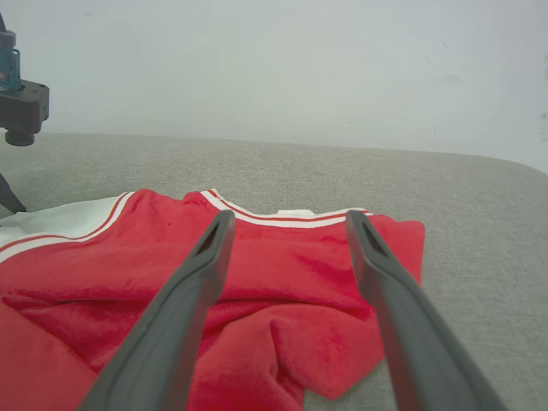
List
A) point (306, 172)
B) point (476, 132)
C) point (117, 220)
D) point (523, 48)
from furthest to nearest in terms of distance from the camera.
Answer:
point (476, 132)
point (523, 48)
point (306, 172)
point (117, 220)

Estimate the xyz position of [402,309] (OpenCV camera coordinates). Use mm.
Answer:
(31, 26, 67)

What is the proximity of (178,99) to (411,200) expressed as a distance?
1.588 ft

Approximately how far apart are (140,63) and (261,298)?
21.77 inches

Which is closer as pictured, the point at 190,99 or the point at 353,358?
the point at 353,358

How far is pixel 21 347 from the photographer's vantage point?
14.1 cm

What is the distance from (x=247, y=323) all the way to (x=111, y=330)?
0.260ft

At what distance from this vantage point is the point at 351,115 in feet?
1.742

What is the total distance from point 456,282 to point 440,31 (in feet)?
1.436

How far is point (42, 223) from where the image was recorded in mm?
246

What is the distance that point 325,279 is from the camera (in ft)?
0.570

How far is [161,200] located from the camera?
10.21 inches

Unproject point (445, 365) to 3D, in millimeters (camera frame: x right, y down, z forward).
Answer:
(35, 32, 54)

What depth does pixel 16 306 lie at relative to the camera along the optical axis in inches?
6.26

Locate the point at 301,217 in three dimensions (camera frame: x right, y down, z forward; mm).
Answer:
(24, 10, 242)

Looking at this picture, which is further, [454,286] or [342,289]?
[454,286]

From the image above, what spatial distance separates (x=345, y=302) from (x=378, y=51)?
1.510 ft

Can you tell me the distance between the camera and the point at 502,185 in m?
0.311

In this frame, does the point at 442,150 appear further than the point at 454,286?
Yes

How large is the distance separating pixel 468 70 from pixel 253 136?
40.9 centimetres

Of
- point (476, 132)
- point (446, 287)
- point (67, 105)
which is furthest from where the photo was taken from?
point (67, 105)

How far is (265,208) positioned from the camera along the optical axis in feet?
0.871

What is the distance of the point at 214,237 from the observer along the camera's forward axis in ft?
0.318
